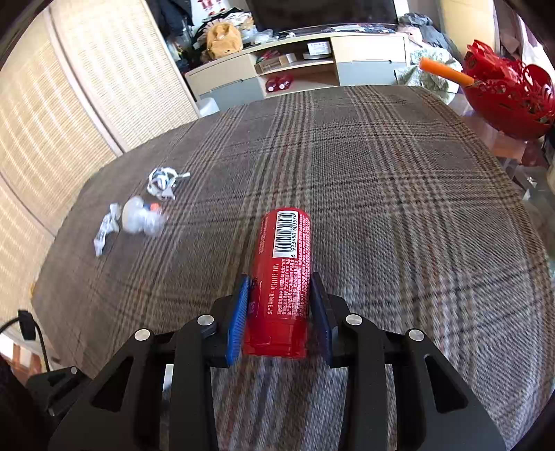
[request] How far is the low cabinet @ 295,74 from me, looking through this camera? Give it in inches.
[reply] The low cabinet @ 295,74 sits about 47.9 in away.
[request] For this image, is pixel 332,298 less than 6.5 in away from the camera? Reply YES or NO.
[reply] YES
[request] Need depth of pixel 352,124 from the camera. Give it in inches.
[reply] Looks like 9.1 in.
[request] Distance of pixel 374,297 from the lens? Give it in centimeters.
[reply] Around 11.4 cm.
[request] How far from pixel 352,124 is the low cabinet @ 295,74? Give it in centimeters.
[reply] roughly 137.1 cm
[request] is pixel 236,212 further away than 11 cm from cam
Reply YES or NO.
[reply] YES
